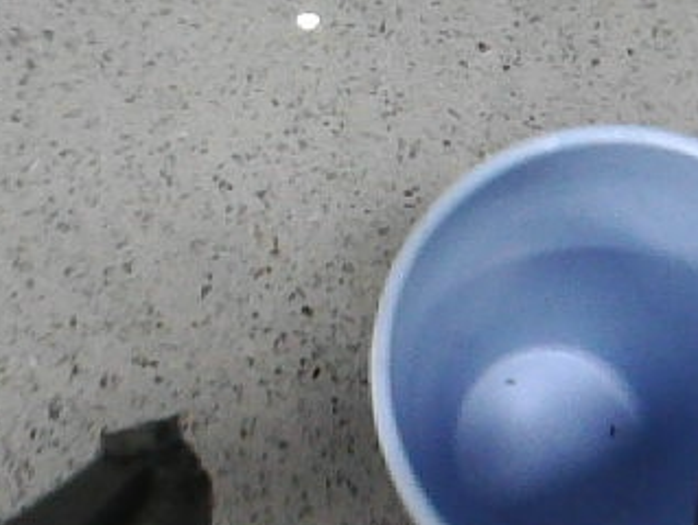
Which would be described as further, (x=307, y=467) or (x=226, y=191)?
(x=226, y=191)

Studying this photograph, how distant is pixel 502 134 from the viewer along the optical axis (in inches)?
11.38

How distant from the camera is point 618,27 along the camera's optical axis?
0.296m

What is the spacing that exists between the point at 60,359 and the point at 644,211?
15.6cm

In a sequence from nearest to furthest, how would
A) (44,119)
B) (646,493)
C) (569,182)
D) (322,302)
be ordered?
(569,182) → (646,493) → (322,302) → (44,119)

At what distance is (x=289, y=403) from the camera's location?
27.2 centimetres

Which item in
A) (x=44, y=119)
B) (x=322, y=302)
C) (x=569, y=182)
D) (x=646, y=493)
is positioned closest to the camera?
(x=569, y=182)

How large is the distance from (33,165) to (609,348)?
158 mm

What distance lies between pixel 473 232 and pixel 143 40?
151mm

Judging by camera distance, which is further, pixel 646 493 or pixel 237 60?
pixel 237 60

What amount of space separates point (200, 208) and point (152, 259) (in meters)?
0.018

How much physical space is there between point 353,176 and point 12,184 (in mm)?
89

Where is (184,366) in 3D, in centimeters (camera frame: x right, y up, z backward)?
(-4.1, -2.6, -27.6)

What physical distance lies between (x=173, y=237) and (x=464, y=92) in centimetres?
8.7

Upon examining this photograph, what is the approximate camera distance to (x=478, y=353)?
0.260 meters

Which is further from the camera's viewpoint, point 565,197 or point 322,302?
point 322,302

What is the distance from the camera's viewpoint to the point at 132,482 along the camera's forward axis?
0.324ft

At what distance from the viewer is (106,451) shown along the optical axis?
104mm

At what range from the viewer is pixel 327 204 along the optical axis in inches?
11.29

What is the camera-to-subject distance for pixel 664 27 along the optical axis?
0.295m

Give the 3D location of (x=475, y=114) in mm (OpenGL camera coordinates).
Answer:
(35, 40, -291)

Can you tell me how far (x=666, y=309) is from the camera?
22.3 centimetres

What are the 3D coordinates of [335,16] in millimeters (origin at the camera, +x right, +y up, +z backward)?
(-3, 69, -304)
